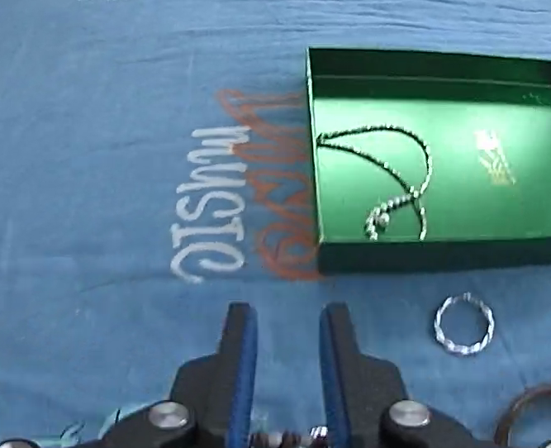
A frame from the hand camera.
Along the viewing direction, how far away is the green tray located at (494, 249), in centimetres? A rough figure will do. 30 centimetres, roughly.
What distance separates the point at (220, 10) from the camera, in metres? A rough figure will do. Close to 0.55 metres.
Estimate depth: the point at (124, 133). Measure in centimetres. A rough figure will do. 42 centimetres from the camera.
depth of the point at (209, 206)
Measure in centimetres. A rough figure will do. Roughly 36 centimetres.
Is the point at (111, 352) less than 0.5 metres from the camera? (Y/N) Y
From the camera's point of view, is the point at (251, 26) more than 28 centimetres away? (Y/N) Y
